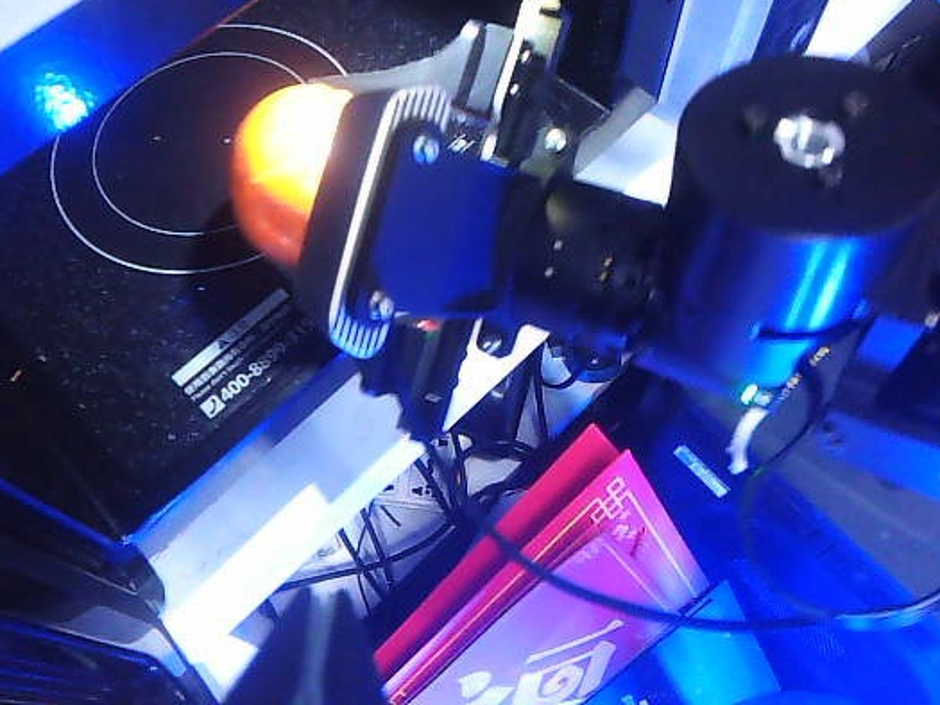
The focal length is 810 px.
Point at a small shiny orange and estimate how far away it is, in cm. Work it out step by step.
Pixel: (285, 136)
Edges: (252, 244), (303, 85)
Span in pixels = √((303 - 252)² + (244 - 85)²) = 167 px
Actual span ≈ 6.7 cm
Depth = focal length · actual span / span in pixels = 810 · 6.7 / 167 = 32.5 cm
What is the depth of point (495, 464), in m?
0.782
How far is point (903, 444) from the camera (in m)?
0.232
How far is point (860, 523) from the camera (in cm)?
56.8
